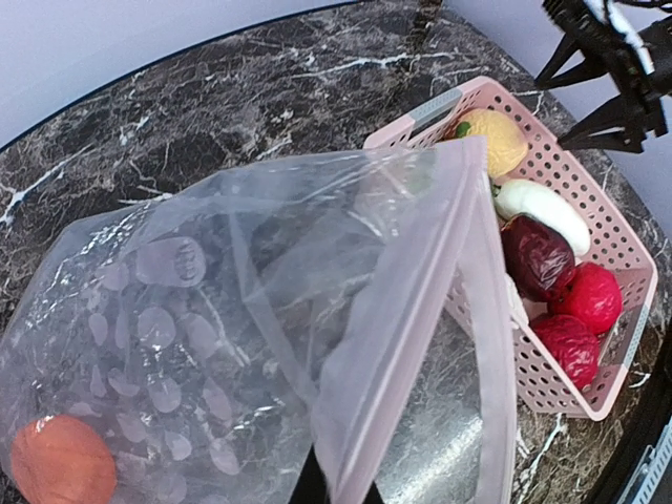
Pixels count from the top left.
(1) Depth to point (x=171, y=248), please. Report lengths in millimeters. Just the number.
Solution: 290
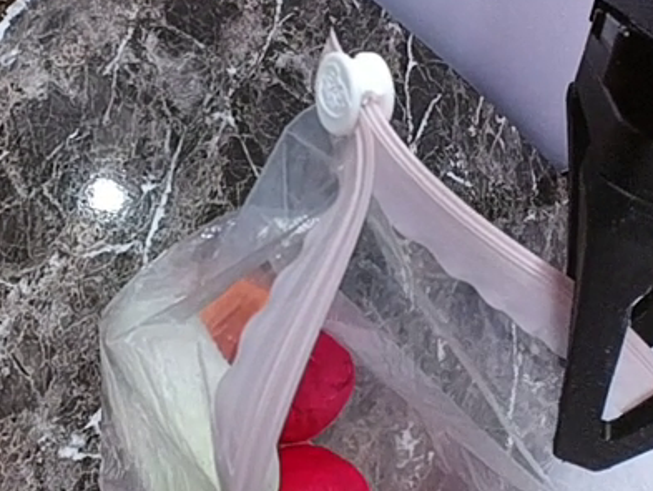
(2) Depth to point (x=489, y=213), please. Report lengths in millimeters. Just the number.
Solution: 598
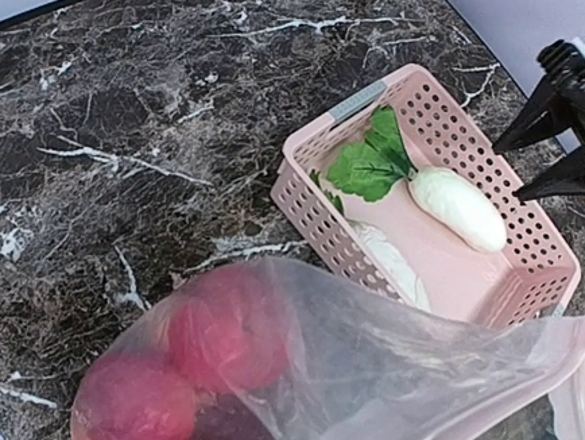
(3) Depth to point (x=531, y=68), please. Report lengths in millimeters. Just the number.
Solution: 688
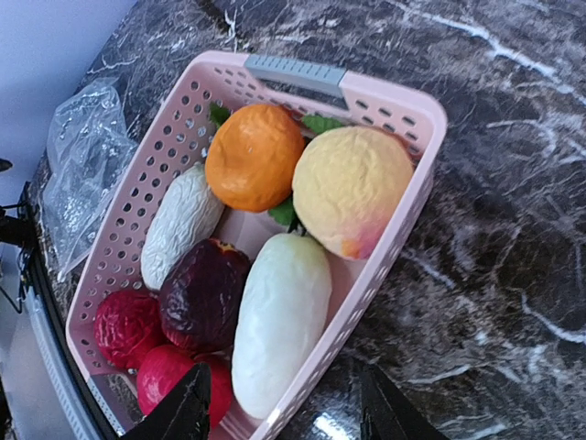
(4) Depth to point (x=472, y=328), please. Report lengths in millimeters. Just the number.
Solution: 170
